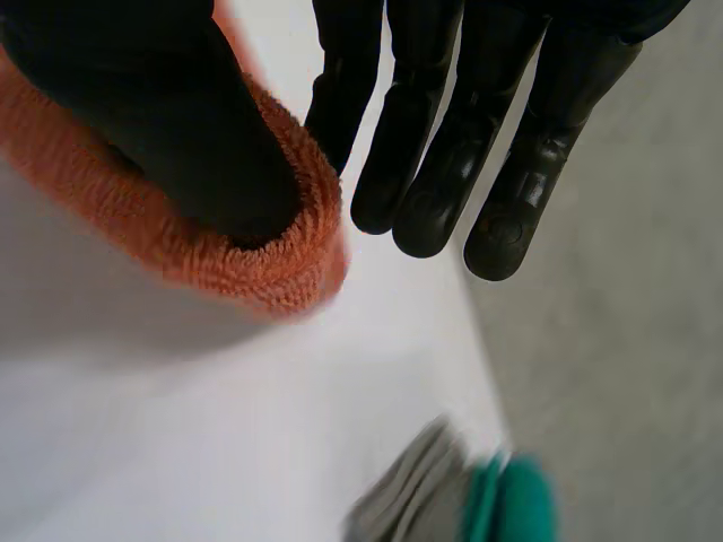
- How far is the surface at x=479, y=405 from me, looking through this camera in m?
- 0.469 metres
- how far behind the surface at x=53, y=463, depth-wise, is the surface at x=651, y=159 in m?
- 0.402 metres
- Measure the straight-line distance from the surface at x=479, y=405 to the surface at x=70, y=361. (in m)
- 0.407 metres
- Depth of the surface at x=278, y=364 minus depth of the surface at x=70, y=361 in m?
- 0.084 metres
